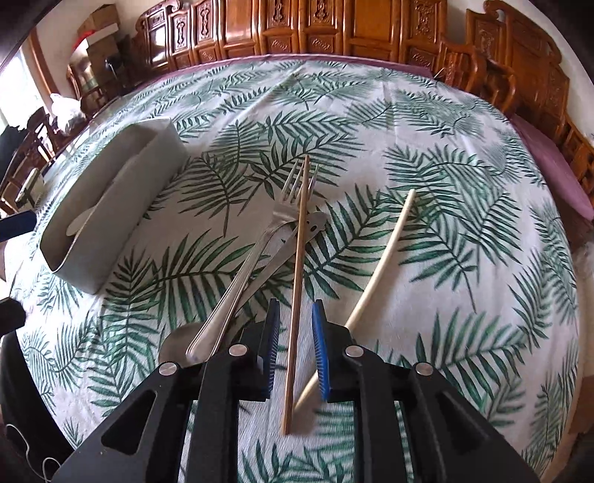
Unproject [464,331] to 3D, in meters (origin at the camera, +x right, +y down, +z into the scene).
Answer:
(0.121, 0.058, 0.123)

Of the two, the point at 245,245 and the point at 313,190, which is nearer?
the point at 245,245

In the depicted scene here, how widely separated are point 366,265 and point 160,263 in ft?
0.540

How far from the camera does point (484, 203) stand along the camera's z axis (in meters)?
0.174

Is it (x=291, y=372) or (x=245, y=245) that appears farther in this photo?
(x=245, y=245)

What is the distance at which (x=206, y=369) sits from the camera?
0.212ft

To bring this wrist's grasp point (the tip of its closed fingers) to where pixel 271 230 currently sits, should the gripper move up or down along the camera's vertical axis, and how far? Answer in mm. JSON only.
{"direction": "up", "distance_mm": 53}

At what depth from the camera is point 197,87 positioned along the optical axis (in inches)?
15.24

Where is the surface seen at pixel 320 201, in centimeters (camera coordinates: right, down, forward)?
(2.1, -4.1, 18.7)

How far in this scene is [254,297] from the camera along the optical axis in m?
0.151

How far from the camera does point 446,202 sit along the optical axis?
6.99 inches

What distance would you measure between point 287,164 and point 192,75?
0.573 meters

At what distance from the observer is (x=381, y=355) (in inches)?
4.92

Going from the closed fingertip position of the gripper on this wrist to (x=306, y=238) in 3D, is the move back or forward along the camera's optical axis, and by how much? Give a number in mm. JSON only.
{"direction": "forward", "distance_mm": 39}

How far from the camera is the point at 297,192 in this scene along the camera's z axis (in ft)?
0.634

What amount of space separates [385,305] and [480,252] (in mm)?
107

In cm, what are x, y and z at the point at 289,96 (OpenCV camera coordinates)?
(-0.9, -23.7, 29.4)

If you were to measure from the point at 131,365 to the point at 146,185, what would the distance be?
6.76 inches

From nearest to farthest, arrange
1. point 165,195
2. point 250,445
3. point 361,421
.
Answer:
point 361,421 < point 250,445 < point 165,195

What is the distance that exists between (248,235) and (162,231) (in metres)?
0.088

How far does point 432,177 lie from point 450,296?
12.3 cm

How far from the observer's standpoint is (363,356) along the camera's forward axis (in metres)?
0.075

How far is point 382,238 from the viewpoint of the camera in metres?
0.165

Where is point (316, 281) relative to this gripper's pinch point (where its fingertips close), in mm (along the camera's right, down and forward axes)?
(13, -16, 24)

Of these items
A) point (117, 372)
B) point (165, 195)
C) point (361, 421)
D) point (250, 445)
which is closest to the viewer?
point (361, 421)

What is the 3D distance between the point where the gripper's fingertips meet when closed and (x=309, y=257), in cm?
4.7

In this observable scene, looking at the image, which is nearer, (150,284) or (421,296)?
(421,296)
